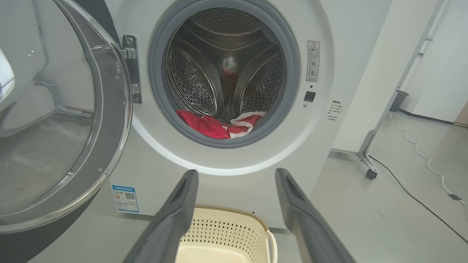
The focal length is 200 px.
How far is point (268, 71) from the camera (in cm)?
66.4
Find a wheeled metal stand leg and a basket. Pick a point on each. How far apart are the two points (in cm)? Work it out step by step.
Wheeled metal stand leg: at (373, 171), depth: about 99.7 cm
Basket: at (223, 259), depth: about 50.6 cm
Gap across the image: about 77.0 cm
Depth gap = 99.7 - 50.6 = 49.1 cm
Straight-line distance = sqrt(gap across the image^2 + depth gap^2) = sqrt(77.0^2 + 49.1^2) = 91.3 cm
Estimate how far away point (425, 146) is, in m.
1.563
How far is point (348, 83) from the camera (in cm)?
38.9
